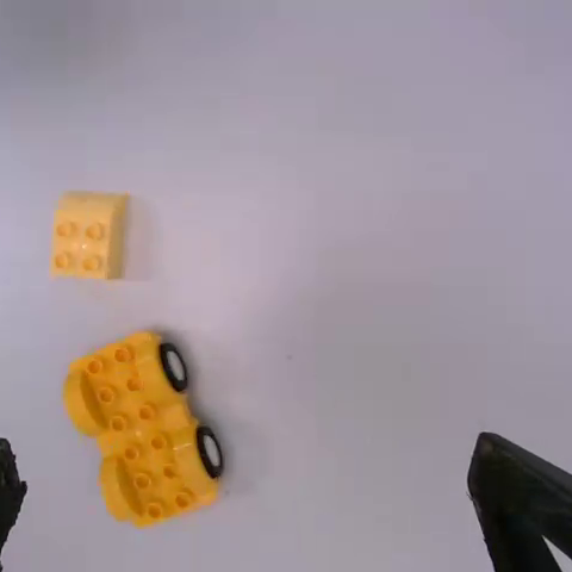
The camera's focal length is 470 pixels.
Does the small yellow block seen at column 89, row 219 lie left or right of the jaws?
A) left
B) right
A)
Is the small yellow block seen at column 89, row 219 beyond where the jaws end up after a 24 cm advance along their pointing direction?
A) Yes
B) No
B)
